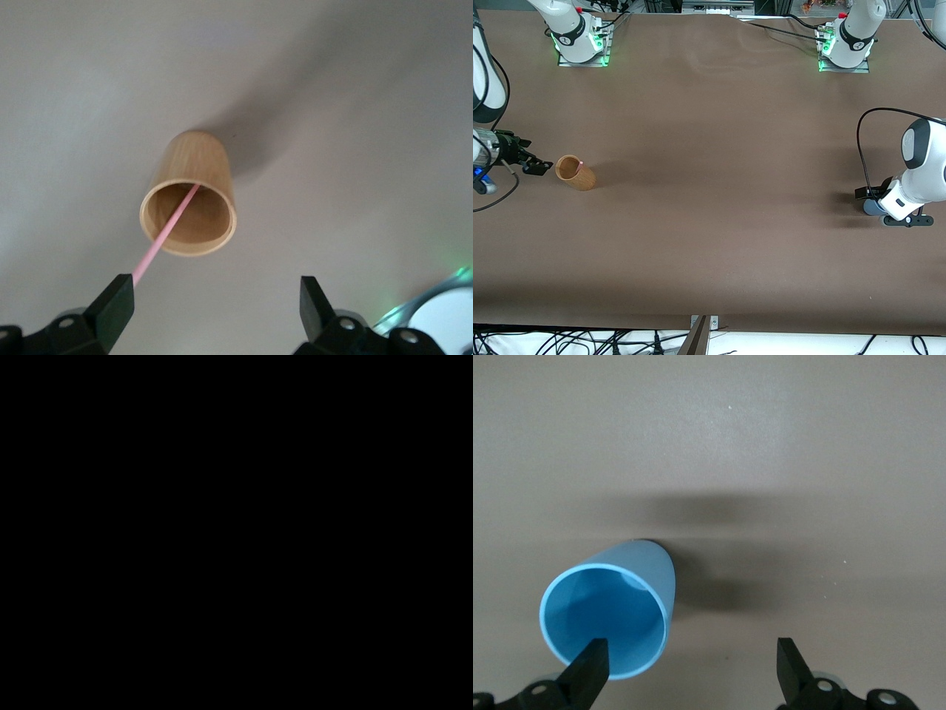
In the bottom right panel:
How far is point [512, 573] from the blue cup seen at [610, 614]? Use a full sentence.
From point [512, 573] to the blue cup seen at [610, 614] it is 0.116 m.

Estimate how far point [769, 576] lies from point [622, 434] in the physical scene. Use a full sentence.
The vector from point [622, 434] to point [769, 576] has a length of 0.182 m.

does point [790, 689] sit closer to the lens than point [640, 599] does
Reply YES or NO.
YES

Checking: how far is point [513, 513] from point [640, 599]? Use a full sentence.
The distance separating point [513, 513] and point [640, 599] is roughly 0.139 m.

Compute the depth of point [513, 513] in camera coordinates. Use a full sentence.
The depth of point [513, 513] is 0.258 m.

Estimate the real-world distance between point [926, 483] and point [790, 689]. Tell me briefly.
Straight-line distance, point [926, 483] to point [790, 689]: 0.226 m.

